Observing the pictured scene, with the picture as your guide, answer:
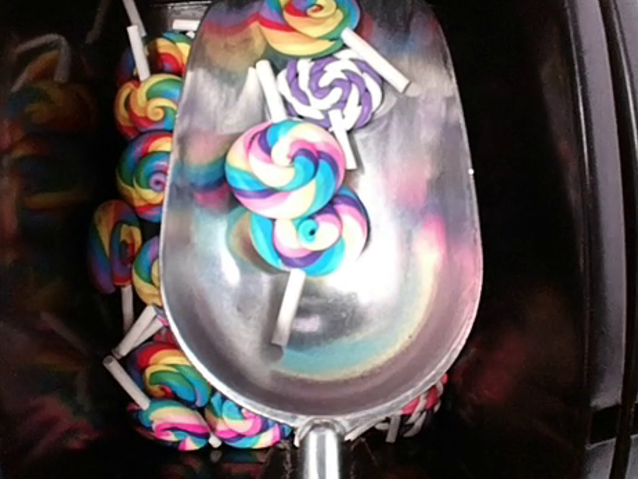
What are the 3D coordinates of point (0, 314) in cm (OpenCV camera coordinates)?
(-6.0, 1.5, 7.6)

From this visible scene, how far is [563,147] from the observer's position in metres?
0.078

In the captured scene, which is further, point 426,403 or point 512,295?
point 426,403

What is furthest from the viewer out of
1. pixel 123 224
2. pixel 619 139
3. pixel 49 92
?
pixel 123 224

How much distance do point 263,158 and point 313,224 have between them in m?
0.019

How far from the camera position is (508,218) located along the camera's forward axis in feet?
0.333

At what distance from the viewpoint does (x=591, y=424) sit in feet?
0.249

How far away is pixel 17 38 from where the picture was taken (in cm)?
7.7

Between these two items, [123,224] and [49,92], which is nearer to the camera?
[49,92]

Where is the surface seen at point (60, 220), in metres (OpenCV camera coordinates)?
(-0.062, -0.004, 0.101)

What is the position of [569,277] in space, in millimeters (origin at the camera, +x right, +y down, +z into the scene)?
(47, 7, 81)

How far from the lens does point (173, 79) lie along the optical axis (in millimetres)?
125

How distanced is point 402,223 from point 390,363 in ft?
0.106

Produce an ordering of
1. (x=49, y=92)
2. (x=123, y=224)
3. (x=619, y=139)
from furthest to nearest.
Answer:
(x=123, y=224) > (x=49, y=92) > (x=619, y=139)

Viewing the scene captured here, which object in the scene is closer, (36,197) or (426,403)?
(36,197)

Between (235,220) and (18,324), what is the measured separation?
5.3 centimetres

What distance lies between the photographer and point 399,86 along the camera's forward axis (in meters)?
0.110

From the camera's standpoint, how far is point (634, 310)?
0.074 m

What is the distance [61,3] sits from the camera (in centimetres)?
9.4

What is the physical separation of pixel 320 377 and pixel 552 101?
0.232 ft

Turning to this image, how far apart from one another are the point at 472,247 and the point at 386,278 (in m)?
0.021

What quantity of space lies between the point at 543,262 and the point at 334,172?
4.9cm

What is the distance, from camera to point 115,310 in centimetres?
12.6
